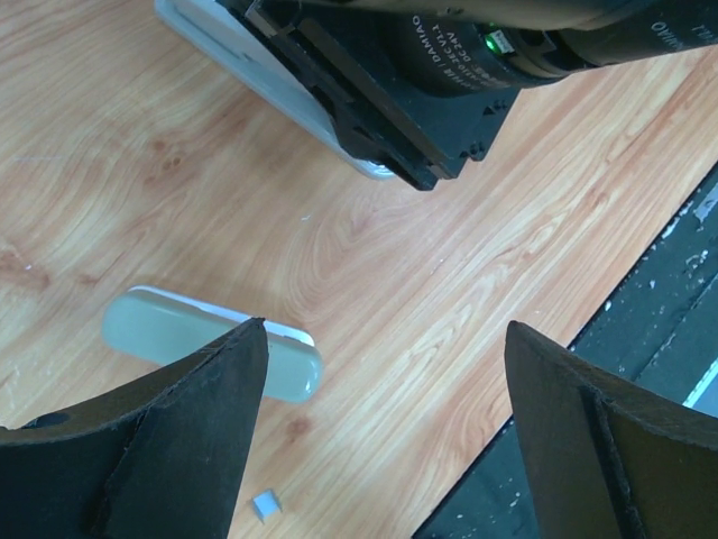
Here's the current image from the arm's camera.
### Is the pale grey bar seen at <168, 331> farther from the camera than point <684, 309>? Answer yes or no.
No

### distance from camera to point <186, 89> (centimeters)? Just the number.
25.9

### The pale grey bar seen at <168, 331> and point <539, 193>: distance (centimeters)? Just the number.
24.3

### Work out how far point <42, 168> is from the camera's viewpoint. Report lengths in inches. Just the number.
9.7

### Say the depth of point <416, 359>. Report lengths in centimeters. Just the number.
31.1

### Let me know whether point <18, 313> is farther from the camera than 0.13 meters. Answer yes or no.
Yes

